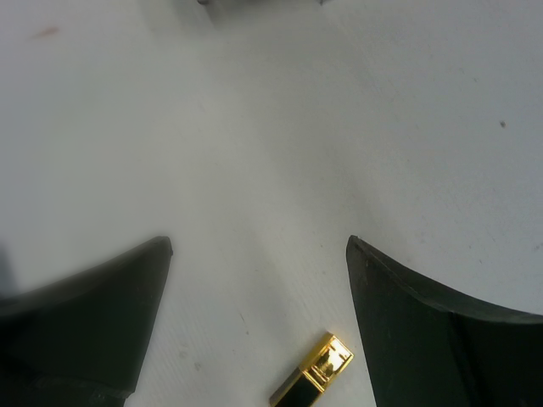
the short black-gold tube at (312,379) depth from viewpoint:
25 cm.
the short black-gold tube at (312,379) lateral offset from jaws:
Right by 4 cm.
